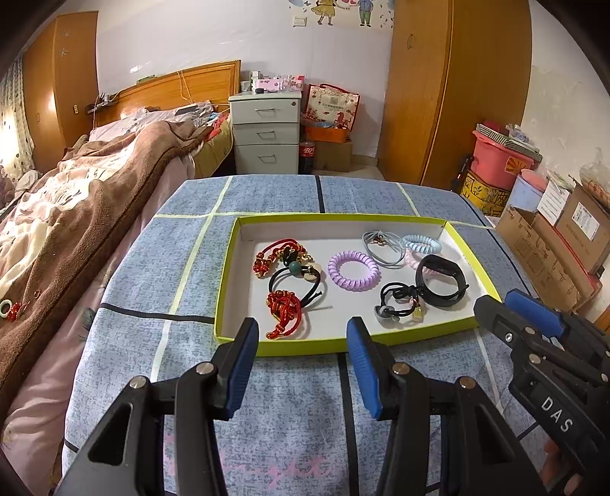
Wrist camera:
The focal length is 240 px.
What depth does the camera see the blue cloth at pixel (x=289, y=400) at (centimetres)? Looks like 15.4 cm.
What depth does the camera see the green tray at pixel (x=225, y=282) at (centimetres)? Looks like 19.8 cm.
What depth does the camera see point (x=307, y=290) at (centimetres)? Looks like 22.5 cm.
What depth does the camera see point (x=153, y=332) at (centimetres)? Looks like 18.0 cm.
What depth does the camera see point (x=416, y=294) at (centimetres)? Looks like 20.1 cm.
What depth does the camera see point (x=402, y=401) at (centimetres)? Looks like 6.0 cm.
